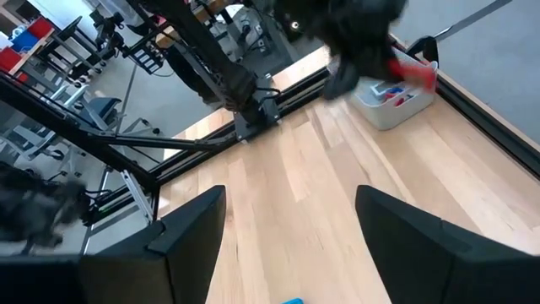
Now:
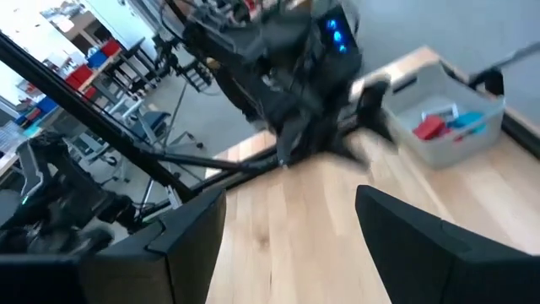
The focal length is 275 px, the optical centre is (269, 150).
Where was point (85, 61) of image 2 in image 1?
[9, 43]
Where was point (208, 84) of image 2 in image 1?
[160, 65]
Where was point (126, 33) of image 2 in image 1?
[59, 11]
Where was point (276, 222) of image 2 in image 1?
[238, 195]
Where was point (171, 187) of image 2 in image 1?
[128, 171]
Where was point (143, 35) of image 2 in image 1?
[79, 13]
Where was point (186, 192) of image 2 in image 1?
[144, 176]
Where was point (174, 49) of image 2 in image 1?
[117, 27]
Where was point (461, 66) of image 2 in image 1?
[405, 39]
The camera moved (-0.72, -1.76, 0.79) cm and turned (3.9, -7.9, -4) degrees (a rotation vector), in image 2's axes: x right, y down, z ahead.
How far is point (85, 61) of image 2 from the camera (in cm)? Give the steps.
Match in image 1: (9, 43)
Lens distortion: small
Corrected for the turn = (9, 43) rotated by (-3.9, 7.9, 4) degrees = (84, 60)
Shift in x = 84 - 85 = -1 px, too small to triangulate
Depth by eye ≈ 464.7 cm
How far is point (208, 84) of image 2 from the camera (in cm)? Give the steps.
Match in image 1: (160, 65)
Lens distortion: small
Corrected for the turn = (160, 65) rotated by (-3.9, 7.9, 4) degrees = (208, 83)
Shift in y = 83 - 84 = -1 px, too small to triangulate
Depth by eye ≈ 208.9 cm
